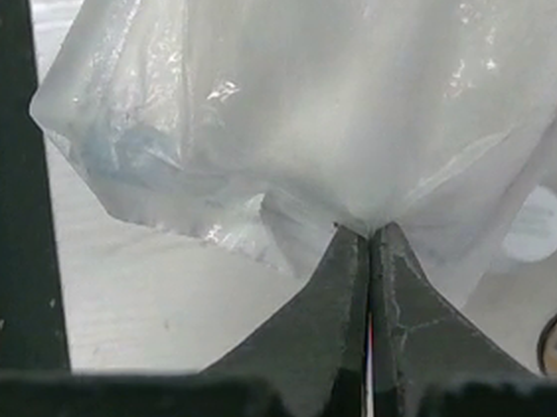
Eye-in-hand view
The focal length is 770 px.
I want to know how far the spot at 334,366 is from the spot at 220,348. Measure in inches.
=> 11.4
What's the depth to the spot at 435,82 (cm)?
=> 13.0
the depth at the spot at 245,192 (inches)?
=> 5.4
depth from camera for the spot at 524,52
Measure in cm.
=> 12.7
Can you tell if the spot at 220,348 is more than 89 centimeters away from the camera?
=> Nope.
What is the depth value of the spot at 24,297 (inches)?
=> 14.6
